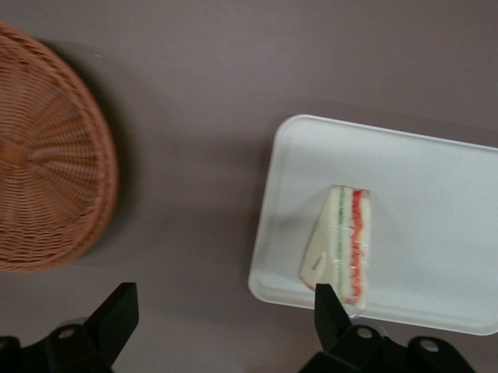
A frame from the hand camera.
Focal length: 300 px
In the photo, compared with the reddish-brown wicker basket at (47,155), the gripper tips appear lower.
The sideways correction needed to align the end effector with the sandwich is 0.118 meters right.
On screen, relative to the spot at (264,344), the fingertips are higher.
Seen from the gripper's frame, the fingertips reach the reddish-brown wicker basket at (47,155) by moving 0.242 meters left, 0.060 meters up and 0.227 meters forward.
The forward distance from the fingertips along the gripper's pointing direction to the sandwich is 0.176 meters.
